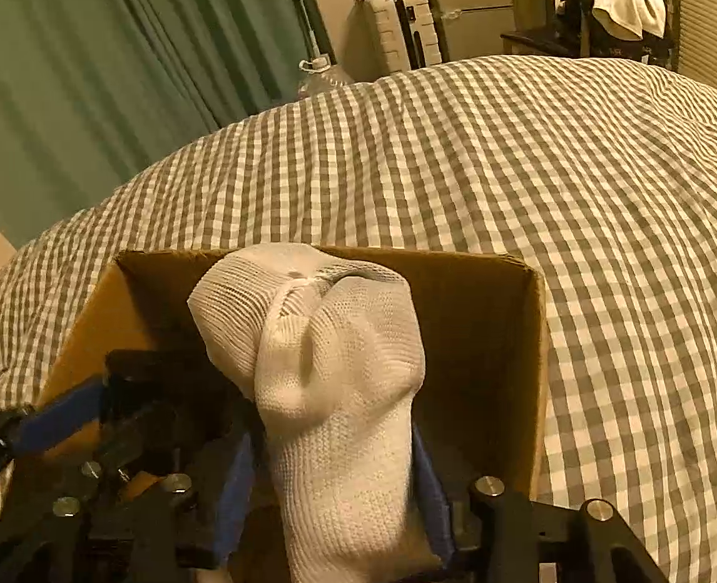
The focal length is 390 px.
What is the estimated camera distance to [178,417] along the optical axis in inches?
5.39

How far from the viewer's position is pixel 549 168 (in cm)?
30.2

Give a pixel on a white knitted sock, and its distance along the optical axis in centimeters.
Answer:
(321, 342), 9.1 centimeters

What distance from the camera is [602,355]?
20.0 centimetres

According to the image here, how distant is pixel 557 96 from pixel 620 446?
393 millimetres

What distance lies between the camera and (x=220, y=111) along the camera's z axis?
2.08m

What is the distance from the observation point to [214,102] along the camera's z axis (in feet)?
6.65

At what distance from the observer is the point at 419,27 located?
1479mm

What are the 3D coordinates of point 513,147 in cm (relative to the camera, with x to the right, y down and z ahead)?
(14.7, -13.6, 32.5)

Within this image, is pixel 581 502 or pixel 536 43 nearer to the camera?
pixel 581 502

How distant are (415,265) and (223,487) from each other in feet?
0.35

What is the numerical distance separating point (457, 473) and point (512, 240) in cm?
22.0

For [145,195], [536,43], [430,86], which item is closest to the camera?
[430,86]

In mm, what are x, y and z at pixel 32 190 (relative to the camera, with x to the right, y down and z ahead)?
(-937, -313, 798)

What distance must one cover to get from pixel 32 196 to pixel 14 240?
0.548 ft

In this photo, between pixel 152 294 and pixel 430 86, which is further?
pixel 430 86

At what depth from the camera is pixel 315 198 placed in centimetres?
36.6

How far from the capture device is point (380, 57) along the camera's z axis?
169.7 cm
